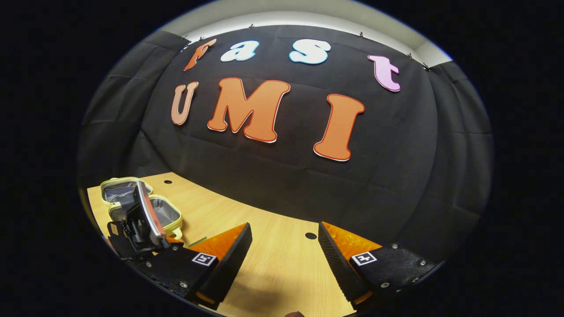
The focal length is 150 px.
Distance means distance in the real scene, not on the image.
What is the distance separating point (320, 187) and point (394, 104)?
568 mm

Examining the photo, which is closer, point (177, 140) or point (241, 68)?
point (241, 68)

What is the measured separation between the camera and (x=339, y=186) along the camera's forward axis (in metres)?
0.581

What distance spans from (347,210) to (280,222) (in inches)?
12.45

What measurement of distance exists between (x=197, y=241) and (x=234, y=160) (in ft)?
1.373

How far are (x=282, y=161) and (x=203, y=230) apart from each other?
0.428m

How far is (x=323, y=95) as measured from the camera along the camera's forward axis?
19.08 inches

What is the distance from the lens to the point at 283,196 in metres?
0.637

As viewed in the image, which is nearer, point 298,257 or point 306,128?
point 298,257

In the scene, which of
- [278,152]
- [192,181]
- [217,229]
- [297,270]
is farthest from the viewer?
[192,181]

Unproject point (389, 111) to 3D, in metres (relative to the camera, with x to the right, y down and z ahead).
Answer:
(0.480, -0.306, 0.449)

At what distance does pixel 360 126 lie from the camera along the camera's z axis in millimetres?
497

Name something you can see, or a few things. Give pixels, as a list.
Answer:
- suitcase (169,215)

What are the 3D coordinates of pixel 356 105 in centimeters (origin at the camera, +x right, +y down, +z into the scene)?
(30.5, -30.5, 47.2)

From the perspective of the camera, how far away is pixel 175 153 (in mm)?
700

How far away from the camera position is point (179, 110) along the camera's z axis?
605mm

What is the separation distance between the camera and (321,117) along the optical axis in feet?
1.684

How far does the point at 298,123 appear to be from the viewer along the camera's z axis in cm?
53.4
